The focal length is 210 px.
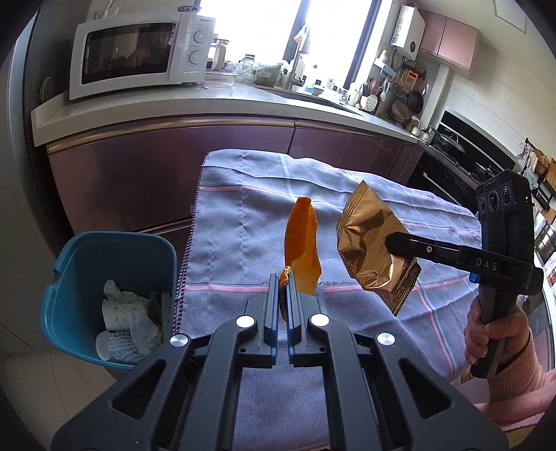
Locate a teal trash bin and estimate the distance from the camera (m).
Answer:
[107,271], 0.267 m

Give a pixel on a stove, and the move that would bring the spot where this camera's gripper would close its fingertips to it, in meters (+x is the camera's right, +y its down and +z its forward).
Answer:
(458, 168), offset (1.441, -0.488, 1.106)

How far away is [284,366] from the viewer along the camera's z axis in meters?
0.145

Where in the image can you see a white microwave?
[136, 56]

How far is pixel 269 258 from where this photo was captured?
0.225 metres

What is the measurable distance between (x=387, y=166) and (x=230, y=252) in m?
1.479

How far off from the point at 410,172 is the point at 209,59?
1.700 m

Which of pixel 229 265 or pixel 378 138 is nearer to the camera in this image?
pixel 229 265

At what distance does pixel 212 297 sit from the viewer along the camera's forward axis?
0.564 ft

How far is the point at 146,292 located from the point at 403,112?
2452mm

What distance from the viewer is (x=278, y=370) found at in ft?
0.462

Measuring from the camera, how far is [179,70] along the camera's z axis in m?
0.458

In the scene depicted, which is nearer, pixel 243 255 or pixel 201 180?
pixel 243 255

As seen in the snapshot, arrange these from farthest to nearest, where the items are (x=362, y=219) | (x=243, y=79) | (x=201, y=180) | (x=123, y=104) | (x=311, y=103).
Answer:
(x=243, y=79), (x=311, y=103), (x=123, y=104), (x=201, y=180), (x=362, y=219)

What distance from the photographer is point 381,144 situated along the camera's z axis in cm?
110.1

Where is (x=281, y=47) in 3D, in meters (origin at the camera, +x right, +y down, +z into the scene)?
(0.005, -1.122, 1.016)

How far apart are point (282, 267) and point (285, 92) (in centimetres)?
113.3

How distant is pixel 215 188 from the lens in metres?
0.286

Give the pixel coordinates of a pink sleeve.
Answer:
(522,386)

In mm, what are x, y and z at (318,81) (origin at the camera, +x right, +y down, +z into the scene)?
(251, -954, 1179)

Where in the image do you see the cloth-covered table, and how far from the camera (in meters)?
(243, 215), 0.262 meters

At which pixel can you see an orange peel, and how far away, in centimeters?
(301,248), 14.5 centimeters

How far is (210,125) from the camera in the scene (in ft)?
1.580
